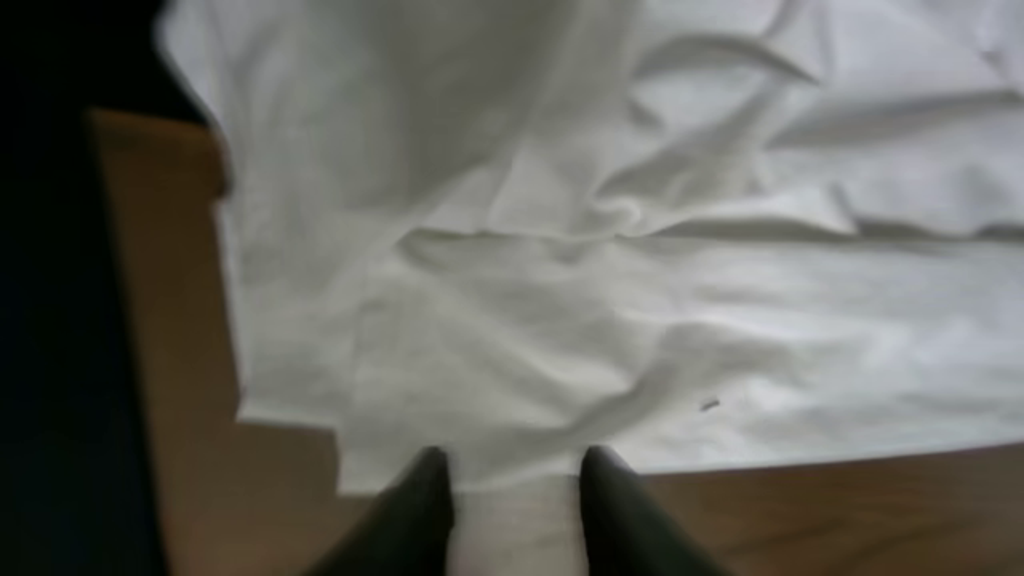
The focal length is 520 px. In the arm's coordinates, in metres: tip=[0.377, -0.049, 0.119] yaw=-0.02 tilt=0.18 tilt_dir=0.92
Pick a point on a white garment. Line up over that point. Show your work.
White garment: pixel (620, 223)
Spot straight below the gripper: (481, 276)
Error right in the image ≈ 0.058 m
Error up in the image ≈ 0.022 m
Image right, in the arm's axes = (cos(yaw), sin(yaw)) = (cos(-0.02), sin(-0.02)) = (1.000, -0.020)
Image up, in the arm's axes = (-sin(yaw), cos(yaw)) = (0.020, 1.000)
Move = error right × image right + error up × image up = 0.058 × (1.000, -0.020) + 0.022 × (0.020, 1.000) = (0.058, 0.021) m
Target = tip + move = (0.377, -0.049) + (0.058, 0.021) = (0.435, -0.028) m
Distance to move = √(0.058² + 0.021²) = 0.062 m
Lined up before the move (within 0.02 m)? 0.062 ≥ 0.02, so no
